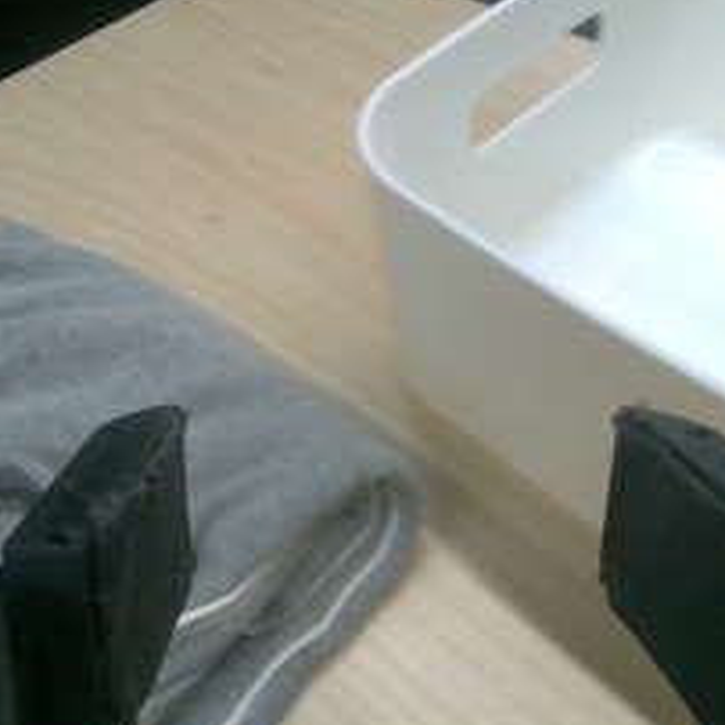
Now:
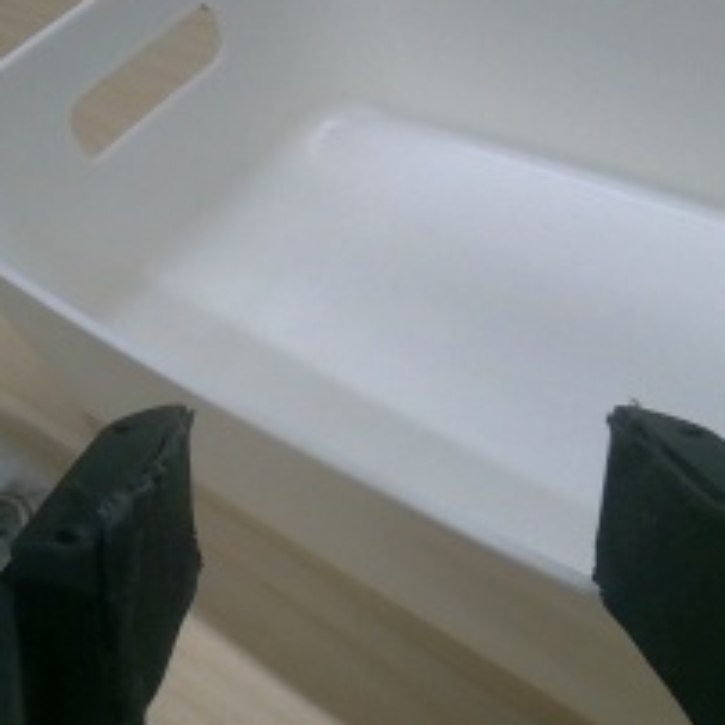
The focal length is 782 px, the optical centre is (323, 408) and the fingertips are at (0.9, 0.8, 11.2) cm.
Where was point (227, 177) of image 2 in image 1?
[561, 186]
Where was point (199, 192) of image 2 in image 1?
[535, 197]
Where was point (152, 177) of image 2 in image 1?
[505, 177]
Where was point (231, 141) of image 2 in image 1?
[575, 151]
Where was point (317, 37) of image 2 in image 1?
[675, 56]
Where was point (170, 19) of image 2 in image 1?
[571, 22]
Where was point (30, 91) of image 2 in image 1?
[450, 77]
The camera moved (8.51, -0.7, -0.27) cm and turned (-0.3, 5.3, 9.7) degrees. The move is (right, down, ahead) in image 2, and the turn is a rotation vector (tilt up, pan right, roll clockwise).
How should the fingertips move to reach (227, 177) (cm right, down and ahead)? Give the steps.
Match in image 1: (561, 186)
Lens distortion: small
With the camera's turn undone = (561, 186) rotated by (0.3, -5.3, -9.7) degrees = (445, 156)
Shift in x = 445 - 227 = 218 px
Pixels from centre = 445 - 323 = 122 px
Depth = (focal length * move right - pixels from centre * move ahead) / shift = (782 * 8.51 - 122 * (-0.27)) / 218 = (6654.82 - (-32.94)) / 218 = 6687.76 / 218 = 30.7 cm
Right of the camera = (x - centre x) * depth / focal length = (227 - 323) * 30.7 / 782 = -3.8 cm
Down from the camera = (y - centre y) * depth / focal length = (177 - 408) * 30.7 / 782 = -9.1 cm
Offset = (right, down, depth) - fingertips = (-3.8, -9.1, 30.7) - (0.9, 0.8, 11.2) = (-4.7, -9.9, 19.5) cm
If I closed now, would that point be between the fingertips? no
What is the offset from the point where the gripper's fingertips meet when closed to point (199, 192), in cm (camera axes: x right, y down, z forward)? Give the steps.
Match in image 1: (535, 197)
Lens distortion: small
With the camera's turn undone = (535, 197) rotated by (0.3, -5.3, -9.7) degrees = (422, 170)
Shift in x = 422 - 199 = 223 px
Pixels from centre = 422 - 323 = 99 px
Depth = (focal length * move right - pixels from centre * move ahead) / shift = (782 * 8.51 - 99 * (-0.27)) / 223 = (6654.82 - (-26.73)) / 223 = 6681.55 / 223 = 30.0 cm
Right of the camera = (x - centre x) * depth / focal length = (199 - 323) * 30.0 / 782 = -4.8 cm
Down from the camera = (y - centre y) * depth / focal length = (192 - 408) * 30.0 / 782 = -8.3 cm
Offset = (right, down, depth) - fingertips = (-4.8, -8.3, 30.0) - (0.9, 0.8, 11.2) = (-5.7, -9.1, 18.8) cm
If I closed now, would that point be between the fingertips? no
